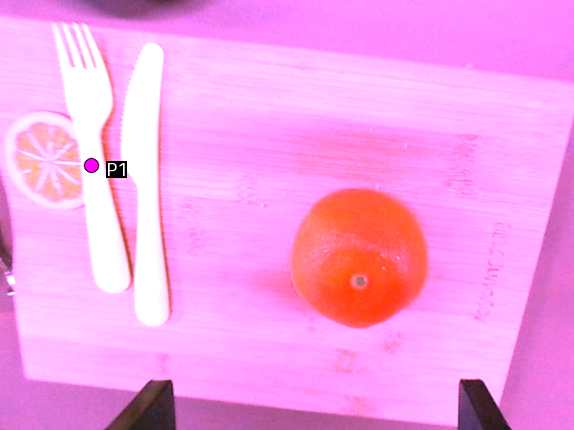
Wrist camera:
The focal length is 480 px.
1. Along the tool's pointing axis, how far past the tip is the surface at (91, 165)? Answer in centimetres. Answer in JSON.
{"estimate_cm": 11.8}
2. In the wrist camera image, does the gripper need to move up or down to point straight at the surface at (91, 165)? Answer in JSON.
{"estimate": "up"}
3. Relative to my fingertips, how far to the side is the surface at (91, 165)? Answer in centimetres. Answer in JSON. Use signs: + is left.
{"left_cm": 13.8}
